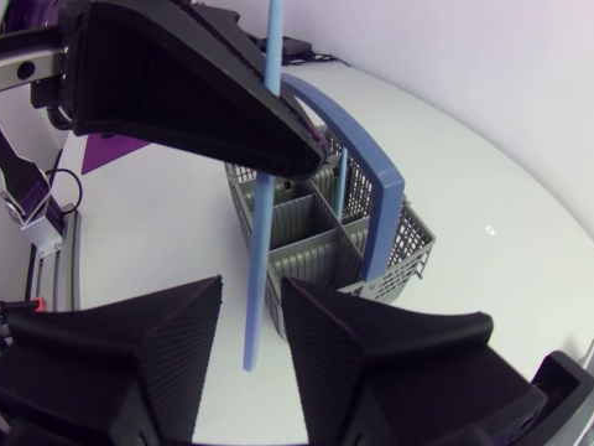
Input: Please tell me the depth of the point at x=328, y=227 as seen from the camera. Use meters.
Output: Estimated at 0.315m.
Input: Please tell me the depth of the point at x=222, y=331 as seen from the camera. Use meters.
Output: Estimated at 0.303m.
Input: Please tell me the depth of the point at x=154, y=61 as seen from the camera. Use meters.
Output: Estimated at 0.076m.
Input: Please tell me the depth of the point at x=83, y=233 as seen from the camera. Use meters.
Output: Estimated at 0.404m.
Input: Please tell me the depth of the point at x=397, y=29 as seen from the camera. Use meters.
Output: Estimated at 0.620m.
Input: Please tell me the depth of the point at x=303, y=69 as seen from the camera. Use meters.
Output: Estimated at 0.844m.
